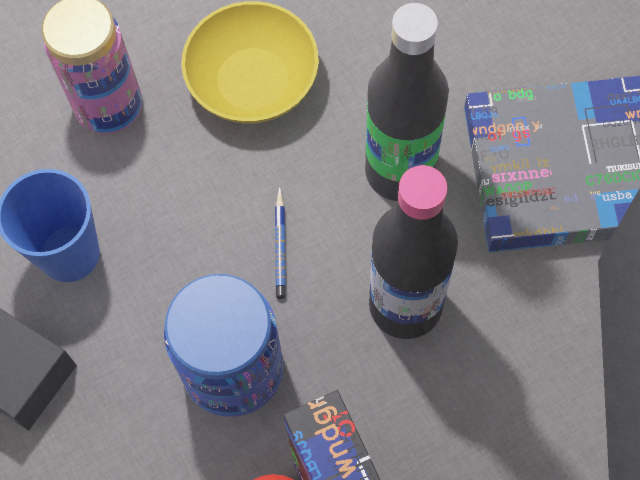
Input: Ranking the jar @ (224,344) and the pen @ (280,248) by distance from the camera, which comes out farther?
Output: pen
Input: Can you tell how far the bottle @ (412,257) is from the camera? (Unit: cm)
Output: 79.3
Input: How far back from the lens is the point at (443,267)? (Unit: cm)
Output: 81.1
